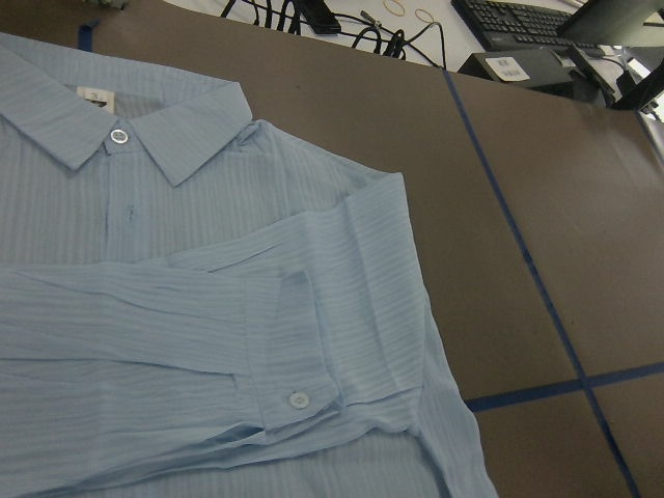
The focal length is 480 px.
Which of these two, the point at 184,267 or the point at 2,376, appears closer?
the point at 2,376

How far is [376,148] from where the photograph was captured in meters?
0.476

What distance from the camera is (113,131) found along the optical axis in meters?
0.357

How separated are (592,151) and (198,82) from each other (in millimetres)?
539

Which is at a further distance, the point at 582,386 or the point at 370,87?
the point at 370,87

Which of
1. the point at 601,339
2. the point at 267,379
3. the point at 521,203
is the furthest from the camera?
the point at 521,203

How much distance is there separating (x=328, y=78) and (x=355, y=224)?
182 millimetres

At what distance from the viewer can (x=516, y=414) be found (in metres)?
0.385

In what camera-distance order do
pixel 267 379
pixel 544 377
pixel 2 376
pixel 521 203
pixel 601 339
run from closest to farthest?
pixel 2 376
pixel 267 379
pixel 544 377
pixel 601 339
pixel 521 203

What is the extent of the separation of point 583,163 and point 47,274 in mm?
628

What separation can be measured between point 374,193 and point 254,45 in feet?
0.651

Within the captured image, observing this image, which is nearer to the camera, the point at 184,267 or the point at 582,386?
the point at 184,267

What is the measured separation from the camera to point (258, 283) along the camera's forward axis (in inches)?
13.65

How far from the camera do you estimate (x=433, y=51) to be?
830mm

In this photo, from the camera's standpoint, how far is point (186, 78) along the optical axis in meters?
0.413

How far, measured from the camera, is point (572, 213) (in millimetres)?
568

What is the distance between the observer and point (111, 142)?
35.2cm

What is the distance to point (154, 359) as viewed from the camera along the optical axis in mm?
288

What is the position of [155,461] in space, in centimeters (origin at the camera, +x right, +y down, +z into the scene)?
(-9.4, 11.1, 25.6)

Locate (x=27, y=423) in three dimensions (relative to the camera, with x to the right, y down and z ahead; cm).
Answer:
(-15.5, 8.8, 24.5)

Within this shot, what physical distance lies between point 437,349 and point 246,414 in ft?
0.537

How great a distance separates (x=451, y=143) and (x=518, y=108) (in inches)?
6.60

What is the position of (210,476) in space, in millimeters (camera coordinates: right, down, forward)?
(-69, 127, 272)
